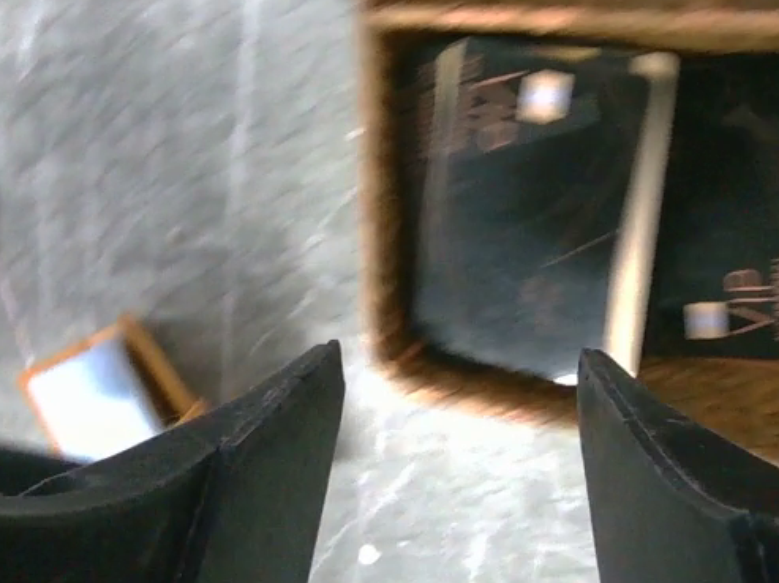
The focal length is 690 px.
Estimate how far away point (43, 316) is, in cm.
32.8
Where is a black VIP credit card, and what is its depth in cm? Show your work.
Position in the image: (547, 125)
Edge pixels: (420, 192), (657, 224)
Span in pixels = sqrt((657 - 420)^2 + (224 - 192)^2) = 239 px
Physical span: about 6.4 cm
Depth = focal length * physical span / span in pixels = 690 * 6.4 / 239 = 18.5 cm
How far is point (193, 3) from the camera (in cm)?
25.4
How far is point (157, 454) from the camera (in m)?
0.09
